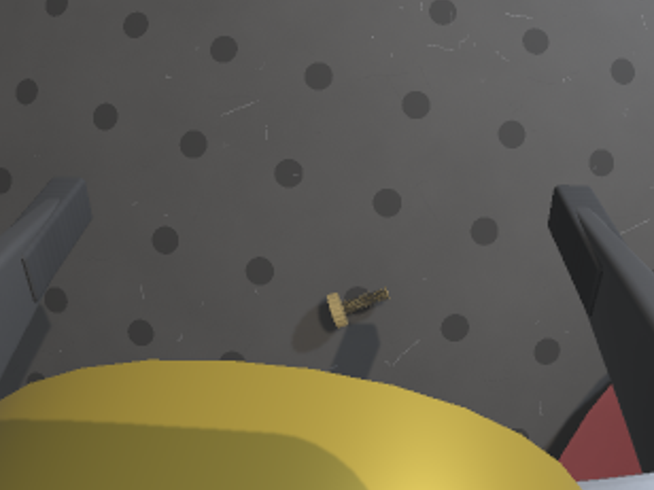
> Distance of the point at (128, 111) relative to the bolt @ (351, 304) (centimetres)? Use a full sentence.
The segment joining the bolt @ (351, 304) and the point at (128, 111) has a length of 12.8 centimeters.
> Distance of the point at (43, 24) relative to the point at (508, 62) (centimetres)? Use a full sentence.
The segment joining the point at (508, 62) and the point at (43, 24) has a length of 21.4 centimeters.
> Distance of the point at (446, 361) relative to the point at (130, 312) (centimetres)? Use a full sentence.
The segment joining the point at (130, 312) and the point at (446, 361) has a length of 13.9 centimeters.
> Estimate the camera's range to the bolt @ (351, 304). Report lengths in centimetres. Use a full sentence.
Seen from the camera, the bolt @ (351, 304) lies at a depth of 26.7 centimeters.
> I want to know how far the point at (113, 353) is from the camera. Report lengths in centimetres. Use a full sentence.
The point at (113, 353) lies at roughly 28.3 centimeters from the camera.
